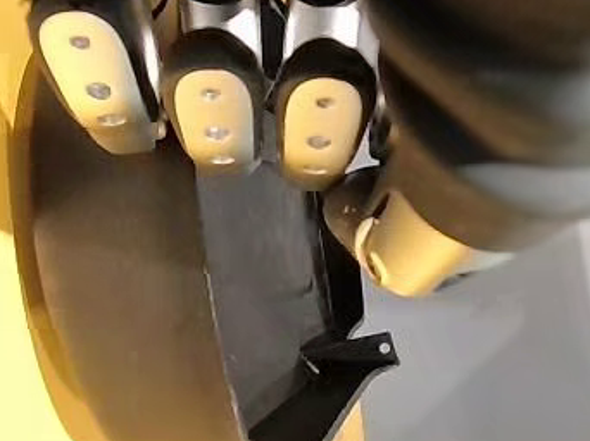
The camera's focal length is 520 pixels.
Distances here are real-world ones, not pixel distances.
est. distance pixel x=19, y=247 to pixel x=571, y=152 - 11.2 cm
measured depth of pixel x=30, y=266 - 12.0 cm
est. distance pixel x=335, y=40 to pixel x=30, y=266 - 8.6 cm
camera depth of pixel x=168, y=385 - 11.8 cm
